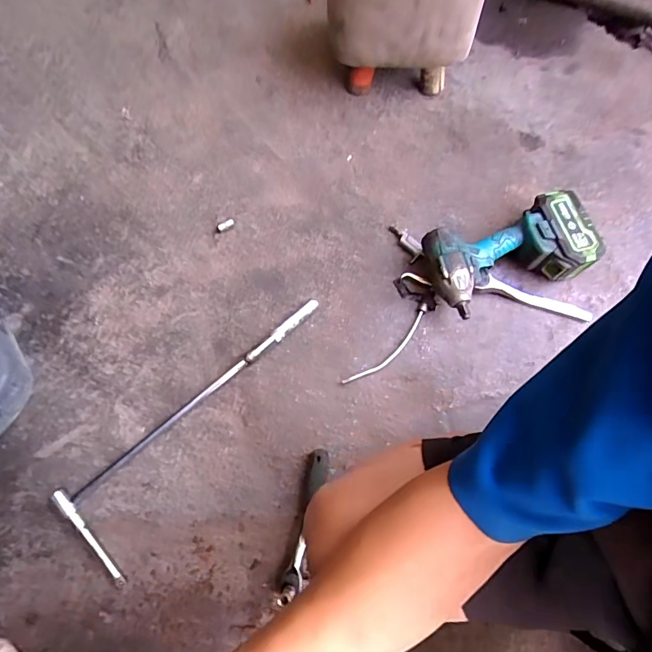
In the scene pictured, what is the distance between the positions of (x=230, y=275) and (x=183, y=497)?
14.30 inches

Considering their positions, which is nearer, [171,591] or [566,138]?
[171,591]

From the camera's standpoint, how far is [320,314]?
718 mm

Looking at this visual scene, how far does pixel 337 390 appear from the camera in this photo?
683 mm

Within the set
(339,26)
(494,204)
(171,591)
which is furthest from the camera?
(494,204)

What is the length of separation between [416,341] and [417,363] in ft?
0.11

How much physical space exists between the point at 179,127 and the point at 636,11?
1.07 meters

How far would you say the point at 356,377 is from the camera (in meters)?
0.68

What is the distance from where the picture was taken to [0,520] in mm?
642

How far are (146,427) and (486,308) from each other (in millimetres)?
578

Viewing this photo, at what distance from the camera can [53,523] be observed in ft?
2.11

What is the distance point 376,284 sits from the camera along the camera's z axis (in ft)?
2.37

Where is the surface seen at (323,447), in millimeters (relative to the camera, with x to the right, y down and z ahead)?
(-4, 184, 661)

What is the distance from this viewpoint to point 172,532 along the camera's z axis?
646 millimetres

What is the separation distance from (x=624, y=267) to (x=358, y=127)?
0.55 metres

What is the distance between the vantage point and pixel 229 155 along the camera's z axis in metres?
0.86

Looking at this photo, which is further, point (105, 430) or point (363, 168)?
point (363, 168)

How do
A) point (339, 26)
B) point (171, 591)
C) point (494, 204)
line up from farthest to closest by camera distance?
point (494, 204) → point (339, 26) → point (171, 591)

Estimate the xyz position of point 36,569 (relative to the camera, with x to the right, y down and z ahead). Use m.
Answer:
(-0.421, 0.355, 0.634)

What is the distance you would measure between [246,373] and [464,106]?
27.06 inches

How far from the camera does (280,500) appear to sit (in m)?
0.65

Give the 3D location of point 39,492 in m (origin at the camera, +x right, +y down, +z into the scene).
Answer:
(-0.426, 0.249, 0.649)

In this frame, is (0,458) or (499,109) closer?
(0,458)
